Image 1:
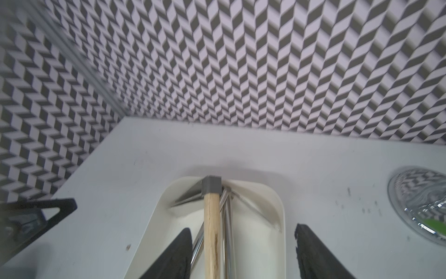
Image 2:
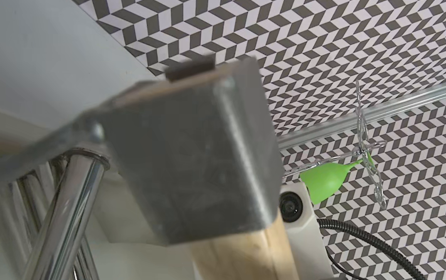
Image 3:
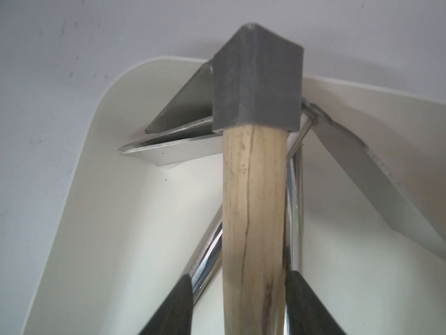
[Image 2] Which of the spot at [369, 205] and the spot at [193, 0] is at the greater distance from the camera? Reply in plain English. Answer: The spot at [369, 205] sits farther back.
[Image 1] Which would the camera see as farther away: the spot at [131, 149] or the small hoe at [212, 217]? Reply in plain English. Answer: That's the spot at [131, 149].
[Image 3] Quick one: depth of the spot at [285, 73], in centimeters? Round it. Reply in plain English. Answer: Looks like 8 cm.
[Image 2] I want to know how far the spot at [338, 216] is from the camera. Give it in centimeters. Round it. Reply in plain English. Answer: The camera is 74 cm from the spot at [338, 216].
